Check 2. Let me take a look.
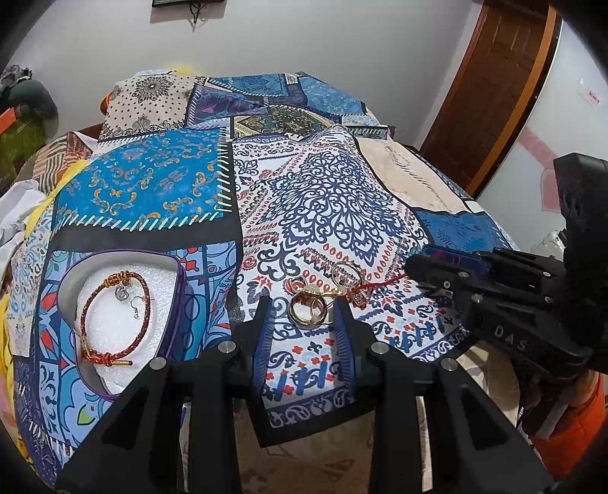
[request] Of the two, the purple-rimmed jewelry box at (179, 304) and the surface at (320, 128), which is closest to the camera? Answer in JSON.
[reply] {"answer": "purple-rimmed jewelry box at (179, 304)"}
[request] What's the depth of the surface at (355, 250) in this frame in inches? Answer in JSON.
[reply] {"answer_in": 6.2}
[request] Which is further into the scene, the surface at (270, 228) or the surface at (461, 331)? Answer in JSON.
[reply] {"answer": "surface at (270, 228)"}
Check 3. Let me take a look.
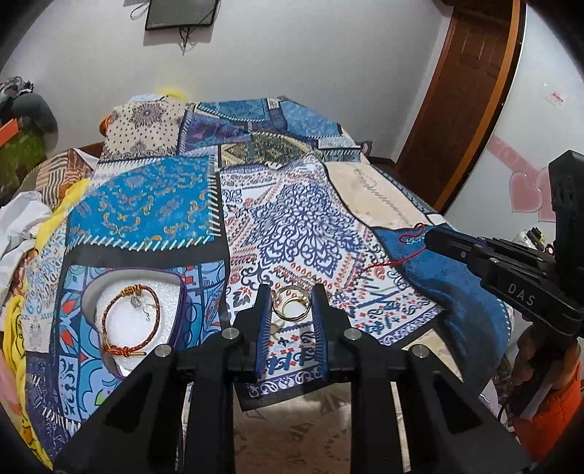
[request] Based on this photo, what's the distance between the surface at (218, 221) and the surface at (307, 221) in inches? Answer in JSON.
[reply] {"answer_in": 4.5}
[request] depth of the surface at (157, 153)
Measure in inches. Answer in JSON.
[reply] {"answer_in": 17.2}
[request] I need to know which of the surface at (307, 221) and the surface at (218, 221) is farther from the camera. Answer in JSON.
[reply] {"answer": "surface at (218, 221)"}
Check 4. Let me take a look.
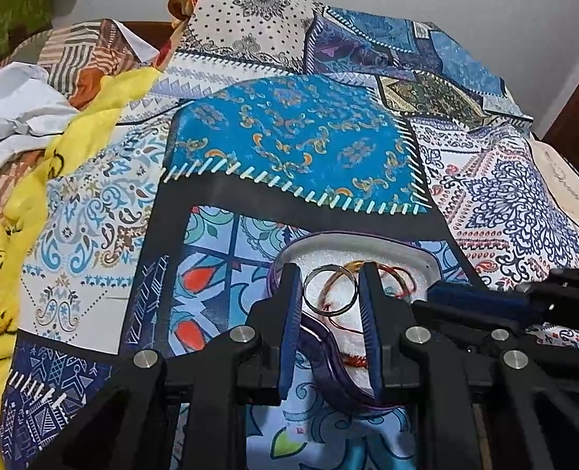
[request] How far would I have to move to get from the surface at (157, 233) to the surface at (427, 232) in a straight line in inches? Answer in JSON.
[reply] {"answer_in": 7.7}
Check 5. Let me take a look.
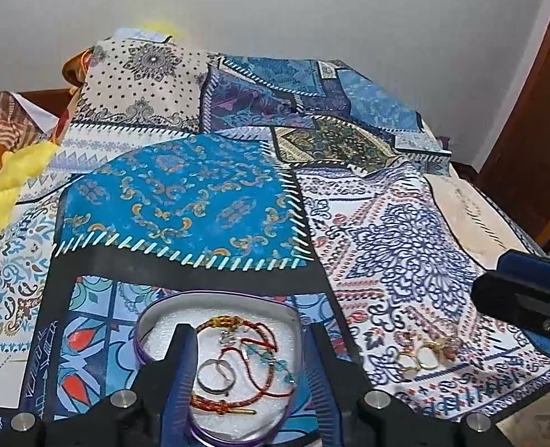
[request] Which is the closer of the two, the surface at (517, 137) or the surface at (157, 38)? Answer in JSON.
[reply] {"answer": "surface at (157, 38)"}
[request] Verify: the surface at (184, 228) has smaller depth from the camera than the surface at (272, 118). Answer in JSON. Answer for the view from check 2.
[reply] {"answer": true}
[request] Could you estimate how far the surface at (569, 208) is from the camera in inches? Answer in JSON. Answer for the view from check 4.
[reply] {"answer_in": 10.3}
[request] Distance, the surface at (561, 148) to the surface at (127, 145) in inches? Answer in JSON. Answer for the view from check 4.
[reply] {"answer_in": 92.1}
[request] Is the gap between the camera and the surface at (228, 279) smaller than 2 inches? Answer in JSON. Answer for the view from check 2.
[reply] {"answer": false}
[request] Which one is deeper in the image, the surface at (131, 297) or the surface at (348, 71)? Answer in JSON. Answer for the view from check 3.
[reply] {"answer": "surface at (348, 71)"}
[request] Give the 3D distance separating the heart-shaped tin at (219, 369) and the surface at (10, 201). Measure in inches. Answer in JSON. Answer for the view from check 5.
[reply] {"answer_in": 13.1}
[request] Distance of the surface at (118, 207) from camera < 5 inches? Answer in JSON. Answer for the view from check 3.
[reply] {"answer": false}
